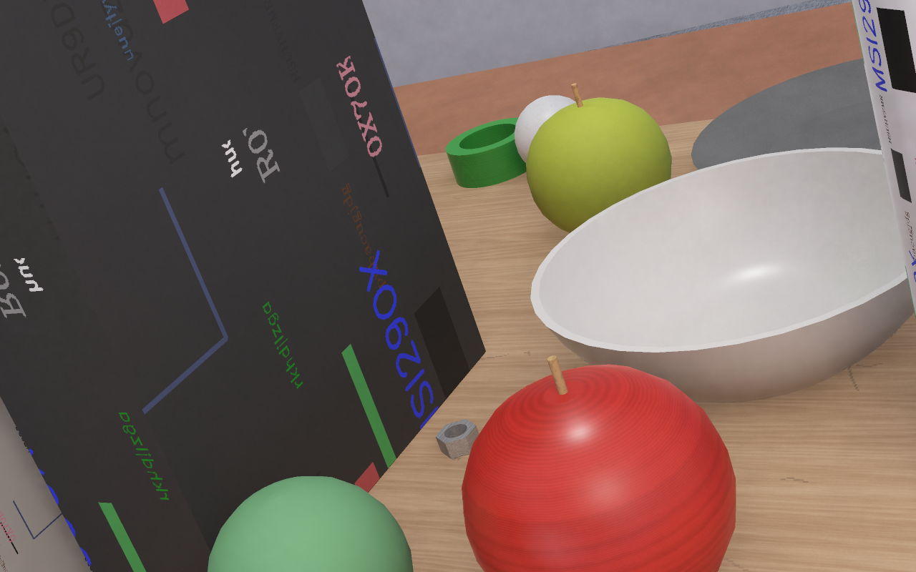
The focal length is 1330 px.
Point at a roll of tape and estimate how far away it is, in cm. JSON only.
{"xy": [487, 159], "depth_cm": 68.7}
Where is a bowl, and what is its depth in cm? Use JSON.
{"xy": [736, 275], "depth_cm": 49.4}
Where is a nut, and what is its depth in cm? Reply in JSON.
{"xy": [457, 438], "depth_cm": 45.4}
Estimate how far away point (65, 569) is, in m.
0.437
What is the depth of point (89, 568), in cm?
44.5
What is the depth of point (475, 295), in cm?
57.4
